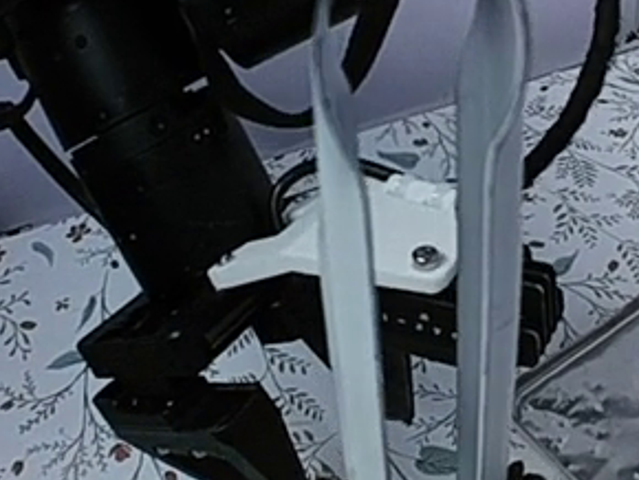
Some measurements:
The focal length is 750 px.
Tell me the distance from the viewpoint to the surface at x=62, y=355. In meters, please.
0.422 m
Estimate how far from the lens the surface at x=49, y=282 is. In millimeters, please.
470 mm
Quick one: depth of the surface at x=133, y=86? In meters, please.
0.215 m
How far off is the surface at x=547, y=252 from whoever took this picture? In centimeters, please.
44.9 cm
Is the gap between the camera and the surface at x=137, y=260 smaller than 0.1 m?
No
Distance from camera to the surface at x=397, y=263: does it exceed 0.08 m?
Yes
